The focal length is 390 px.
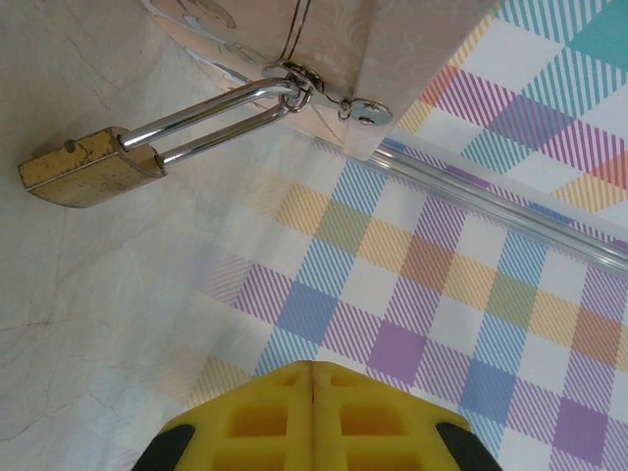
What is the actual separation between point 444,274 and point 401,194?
17.7 cm

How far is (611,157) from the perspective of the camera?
56.2 cm

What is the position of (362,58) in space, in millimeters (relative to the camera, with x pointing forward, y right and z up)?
(75, 11, 35)

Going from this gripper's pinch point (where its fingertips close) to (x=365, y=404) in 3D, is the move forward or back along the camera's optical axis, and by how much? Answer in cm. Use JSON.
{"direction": "back", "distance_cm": 2.3}

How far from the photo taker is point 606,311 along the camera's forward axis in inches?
29.43

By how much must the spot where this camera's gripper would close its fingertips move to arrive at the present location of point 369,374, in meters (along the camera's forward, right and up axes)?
(0.580, 0.106, -0.206)

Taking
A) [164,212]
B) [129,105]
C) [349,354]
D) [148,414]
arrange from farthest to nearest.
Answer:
1. [349,354]
2. [148,414]
3. [164,212]
4. [129,105]

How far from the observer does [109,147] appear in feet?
0.30

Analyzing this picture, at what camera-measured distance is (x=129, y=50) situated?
0.12 metres

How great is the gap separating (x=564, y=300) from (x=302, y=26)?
2.802ft

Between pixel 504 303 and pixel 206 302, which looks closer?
pixel 206 302

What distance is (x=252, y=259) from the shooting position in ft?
1.99

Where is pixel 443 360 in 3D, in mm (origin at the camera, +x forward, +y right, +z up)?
(692, 243, -223)

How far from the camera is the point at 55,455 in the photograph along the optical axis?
0.641 feet

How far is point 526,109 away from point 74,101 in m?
0.60

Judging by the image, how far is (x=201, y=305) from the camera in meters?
0.39

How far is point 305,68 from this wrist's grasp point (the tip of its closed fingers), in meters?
0.08

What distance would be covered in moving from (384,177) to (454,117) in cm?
19.7

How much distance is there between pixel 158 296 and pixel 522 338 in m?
0.70

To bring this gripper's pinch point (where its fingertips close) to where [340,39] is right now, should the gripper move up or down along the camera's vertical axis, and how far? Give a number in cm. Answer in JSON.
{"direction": "up", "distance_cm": 7.2}

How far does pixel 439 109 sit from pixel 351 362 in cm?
44.9

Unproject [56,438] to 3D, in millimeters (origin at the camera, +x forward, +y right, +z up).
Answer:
(186, -123, -98)

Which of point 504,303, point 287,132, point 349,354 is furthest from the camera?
point 504,303

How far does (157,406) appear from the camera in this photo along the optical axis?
391 millimetres

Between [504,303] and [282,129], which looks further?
[504,303]

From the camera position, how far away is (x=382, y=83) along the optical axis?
0.08m

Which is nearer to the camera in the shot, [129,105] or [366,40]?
[366,40]
